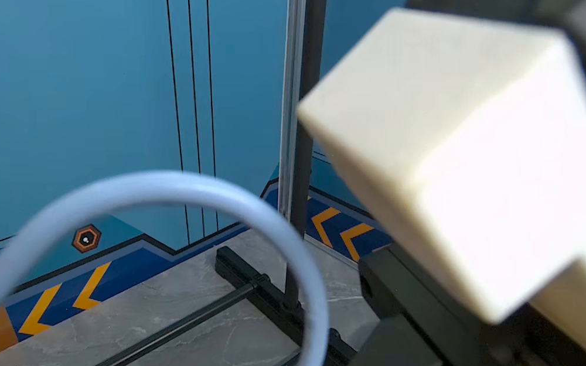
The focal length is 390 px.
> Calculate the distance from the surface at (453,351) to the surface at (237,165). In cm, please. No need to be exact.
73
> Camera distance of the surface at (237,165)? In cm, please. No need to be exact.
81
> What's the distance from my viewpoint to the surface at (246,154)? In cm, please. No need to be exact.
82
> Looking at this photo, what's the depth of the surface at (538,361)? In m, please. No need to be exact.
0.09
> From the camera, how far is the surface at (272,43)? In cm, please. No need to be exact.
78
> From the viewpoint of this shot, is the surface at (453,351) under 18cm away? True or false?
True
